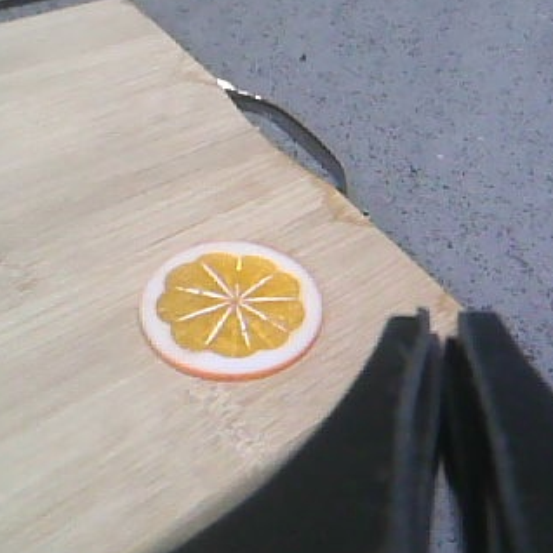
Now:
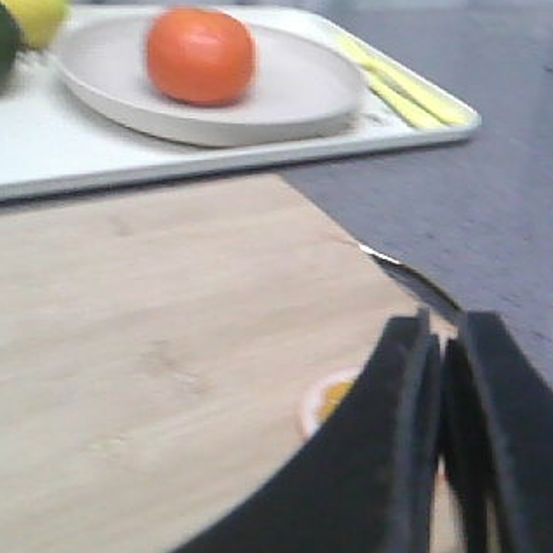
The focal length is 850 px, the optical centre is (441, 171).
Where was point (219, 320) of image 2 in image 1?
[53, 192]
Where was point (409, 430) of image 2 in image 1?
on the gripper
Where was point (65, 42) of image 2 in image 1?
out of view
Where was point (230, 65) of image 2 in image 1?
out of view
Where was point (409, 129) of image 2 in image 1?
out of view
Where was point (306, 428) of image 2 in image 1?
[146, 323]
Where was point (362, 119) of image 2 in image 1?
out of view
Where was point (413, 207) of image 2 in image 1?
[284, 23]
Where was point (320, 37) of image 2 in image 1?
out of view
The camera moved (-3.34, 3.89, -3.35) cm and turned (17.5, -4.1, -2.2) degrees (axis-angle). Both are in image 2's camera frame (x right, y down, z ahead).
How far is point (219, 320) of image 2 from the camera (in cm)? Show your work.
Same point in image 1: (53, 192)
Lens distortion: small
Without the rotation = (53, 192) rotated by (-17.5, 4.1, 2.2) degrees = (101, 443)
Parallax in y = 443 - 320 = 123 px
Pixels from centre = 443 - 171 = 272 px
Depth = (focal length · move down - pixels from centre · move ahead) / parallax = (850 · 3.89 - 272 · (-3.35)) / 123 = (3306.5 - (-911.2)) / 123 = 4217.7 / 123 = 34.3 cm
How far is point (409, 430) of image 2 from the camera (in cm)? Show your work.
Same point in image 1: it moves with the camera, so can't triangulate
Estimated depth ≈ 8.8 cm
